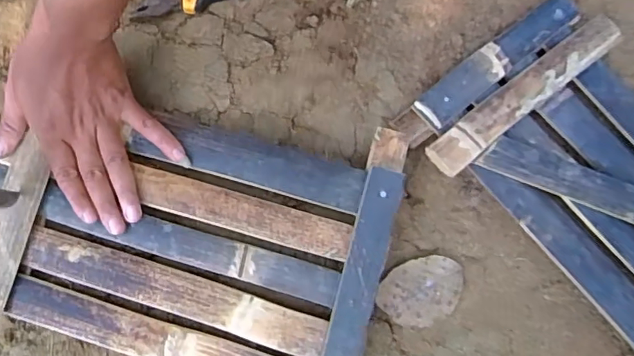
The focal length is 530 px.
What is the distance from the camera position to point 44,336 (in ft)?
1.413

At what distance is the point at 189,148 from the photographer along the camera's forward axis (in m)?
0.460

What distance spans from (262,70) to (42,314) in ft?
0.964

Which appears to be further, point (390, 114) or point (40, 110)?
point (390, 114)

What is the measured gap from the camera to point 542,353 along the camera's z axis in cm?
49.0

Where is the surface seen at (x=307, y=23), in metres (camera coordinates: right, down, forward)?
(-0.011, -0.150, 0.532)

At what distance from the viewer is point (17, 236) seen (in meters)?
0.417

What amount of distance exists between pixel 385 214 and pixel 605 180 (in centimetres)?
20.5

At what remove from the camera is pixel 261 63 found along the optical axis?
1.676 ft

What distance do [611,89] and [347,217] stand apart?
0.292m

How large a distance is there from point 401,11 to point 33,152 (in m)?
0.393

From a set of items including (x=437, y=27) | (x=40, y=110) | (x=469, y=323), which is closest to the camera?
(x=40, y=110)

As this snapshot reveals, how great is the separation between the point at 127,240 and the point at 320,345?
0.184 metres

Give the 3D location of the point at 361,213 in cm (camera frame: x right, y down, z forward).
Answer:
(3.6, 3.1, 45.4)

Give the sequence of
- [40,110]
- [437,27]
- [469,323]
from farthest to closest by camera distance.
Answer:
[437,27] > [469,323] > [40,110]

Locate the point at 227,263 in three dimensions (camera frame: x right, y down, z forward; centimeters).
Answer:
(-7.6, 7.2, 43.8)

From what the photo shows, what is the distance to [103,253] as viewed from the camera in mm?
431

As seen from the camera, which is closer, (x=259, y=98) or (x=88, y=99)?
(x=88, y=99)

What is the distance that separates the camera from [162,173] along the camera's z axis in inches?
17.65

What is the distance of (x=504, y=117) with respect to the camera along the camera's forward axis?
1.680ft

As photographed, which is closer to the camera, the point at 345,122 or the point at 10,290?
the point at 10,290

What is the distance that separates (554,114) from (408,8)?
0.181 metres

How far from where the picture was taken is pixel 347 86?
523 mm
